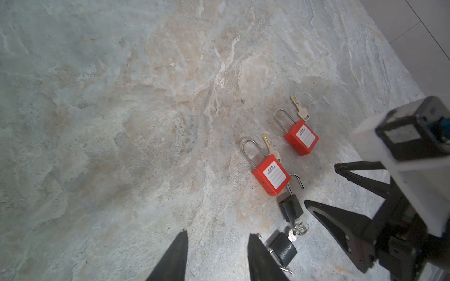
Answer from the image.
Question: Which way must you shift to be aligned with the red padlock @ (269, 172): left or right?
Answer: Right

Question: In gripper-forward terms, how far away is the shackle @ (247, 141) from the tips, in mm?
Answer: 176mm

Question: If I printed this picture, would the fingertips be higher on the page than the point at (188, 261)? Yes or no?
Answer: Yes

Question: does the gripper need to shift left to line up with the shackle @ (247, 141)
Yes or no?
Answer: No

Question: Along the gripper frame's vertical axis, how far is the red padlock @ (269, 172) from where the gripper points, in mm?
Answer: 46mm down

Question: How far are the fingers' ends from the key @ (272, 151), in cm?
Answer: 20.1cm

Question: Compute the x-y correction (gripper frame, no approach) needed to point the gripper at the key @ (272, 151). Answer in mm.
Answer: 97mm right and 35mm down

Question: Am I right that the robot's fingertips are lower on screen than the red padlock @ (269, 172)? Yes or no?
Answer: Yes

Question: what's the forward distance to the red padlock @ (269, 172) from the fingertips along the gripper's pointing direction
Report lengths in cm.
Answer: 13.2cm

